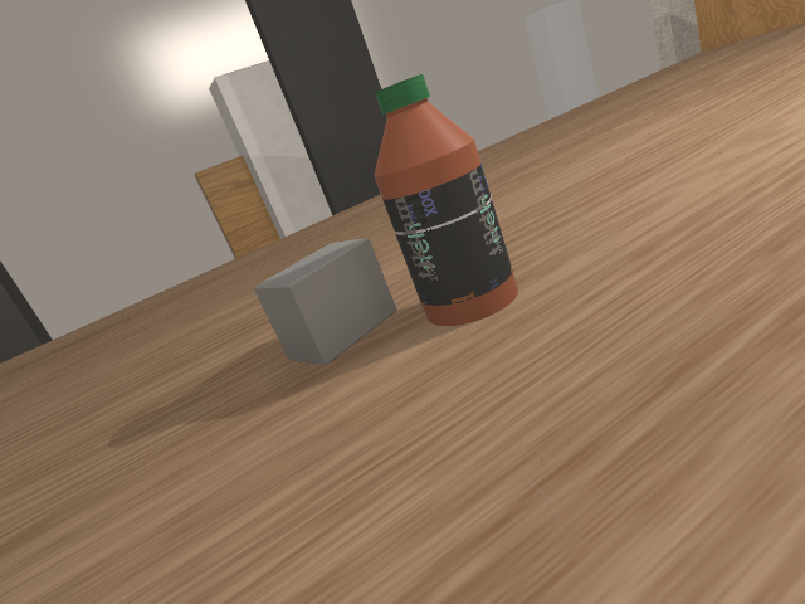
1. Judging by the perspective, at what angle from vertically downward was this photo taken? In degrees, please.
70
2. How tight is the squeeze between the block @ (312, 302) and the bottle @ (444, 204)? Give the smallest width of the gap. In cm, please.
3
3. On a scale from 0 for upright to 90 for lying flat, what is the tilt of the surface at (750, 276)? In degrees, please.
90
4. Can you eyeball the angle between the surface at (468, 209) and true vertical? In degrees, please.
0
